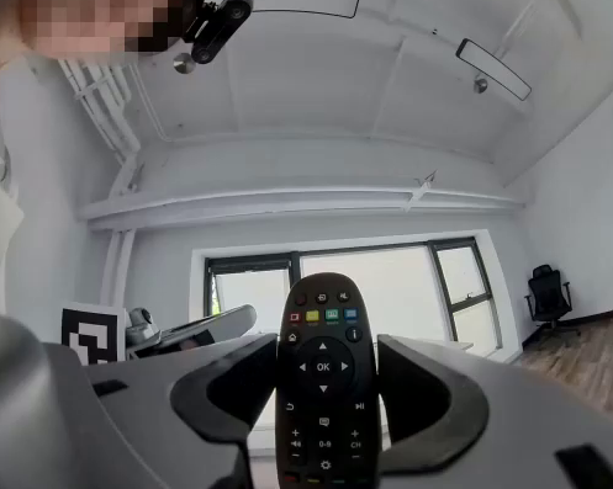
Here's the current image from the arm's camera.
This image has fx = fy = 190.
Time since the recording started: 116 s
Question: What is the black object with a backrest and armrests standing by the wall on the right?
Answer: It is an office chair.

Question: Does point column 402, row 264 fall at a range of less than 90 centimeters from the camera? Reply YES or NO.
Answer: NO

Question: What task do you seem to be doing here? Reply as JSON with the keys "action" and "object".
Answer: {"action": "gripping", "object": "remote control"}

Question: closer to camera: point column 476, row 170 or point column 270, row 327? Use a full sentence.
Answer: Between point column 270, row 327 and point column 476, row 170, the nearer to the camera turns out to be point column 270, row 327.

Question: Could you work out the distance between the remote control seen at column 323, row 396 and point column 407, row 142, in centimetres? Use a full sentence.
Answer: The direct distance between the remote control seen at column 323, row 396 and point column 407, row 142 works out to 289 centimeters.

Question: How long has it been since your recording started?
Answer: It has been 116 seconds since the recording started.

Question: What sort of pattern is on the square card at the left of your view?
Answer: It has a blocky black and white pattern, like a fiducial marker.

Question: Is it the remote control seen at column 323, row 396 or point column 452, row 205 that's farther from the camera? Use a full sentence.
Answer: Comparing how far the remote control seen at column 323, row 396 and point column 452, row 205 are from the camera, the farther is point column 452, row 205.

